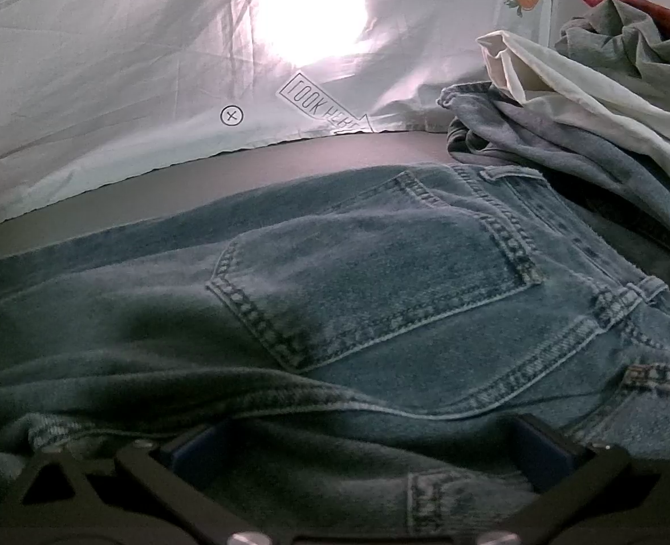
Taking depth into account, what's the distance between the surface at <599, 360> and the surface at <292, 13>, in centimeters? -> 48.7
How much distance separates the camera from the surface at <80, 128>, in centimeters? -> 41.3
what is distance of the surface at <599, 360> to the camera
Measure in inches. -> 5.9
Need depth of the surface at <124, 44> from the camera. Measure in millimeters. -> 379
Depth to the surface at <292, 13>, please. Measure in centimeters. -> 44.3
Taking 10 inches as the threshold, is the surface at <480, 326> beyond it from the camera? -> No
